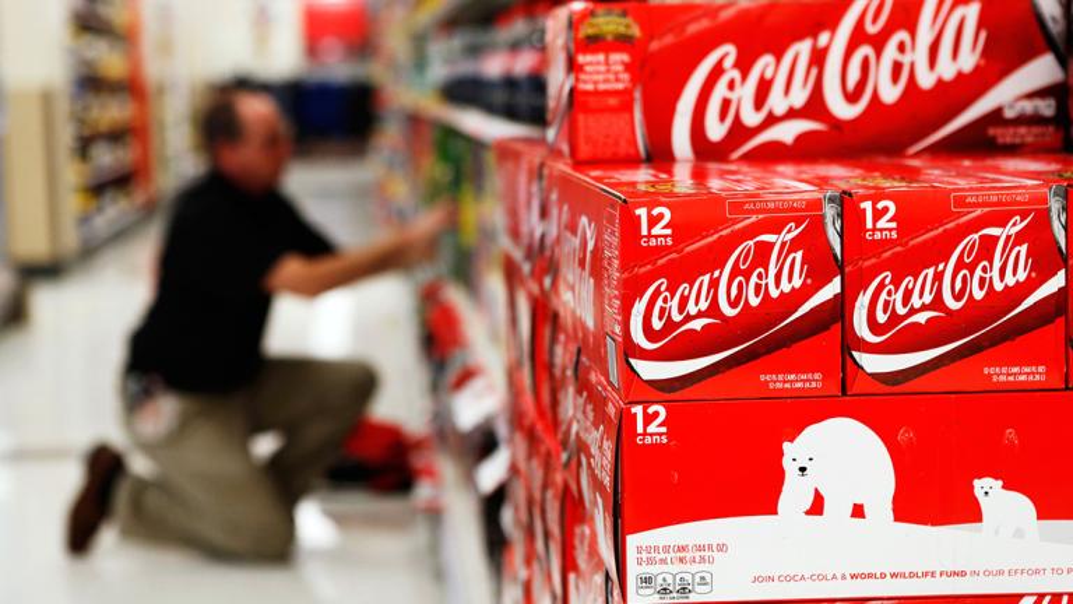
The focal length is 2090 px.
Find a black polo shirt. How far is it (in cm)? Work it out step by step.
Position in the image: (217, 285)
Opposite edges: (175, 389), (256, 196)
Apparent size = √((256 - 175)² + (389 - 196)²) = 209 px
True size ≈ 49.1 cm
Depth = focal length × true size / apparent size = 2090 × 49.1 / 209 = 491.0 cm
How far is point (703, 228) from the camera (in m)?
2.629
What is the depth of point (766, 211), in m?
2.634
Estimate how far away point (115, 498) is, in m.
5.103
